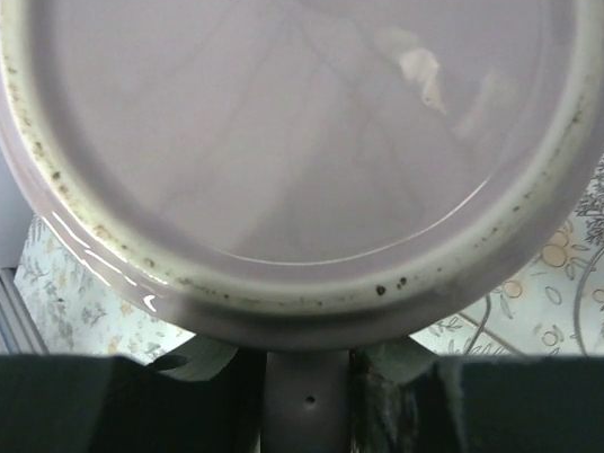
The lilac mug at (302,117) from the surface at (410,425), distance in centimeters?
Answer:
~4.5 centimeters
please estimate depth for the lilac mug at (302,117)
Use centimeters.
Answer:
~6.7 centimeters
Tell me how far into the scene the surface at (36,269) sits, measured from the camera. Use centimeters.
Answer:
~56.3 centimeters
For the surface at (122,419) and the surface at (316,316), which is farther from the camera?
Answer:
the surface at (316,316)
Say the depth of the surface at (583,206). Use centimeters.
Answer:
~19.2 centimeters
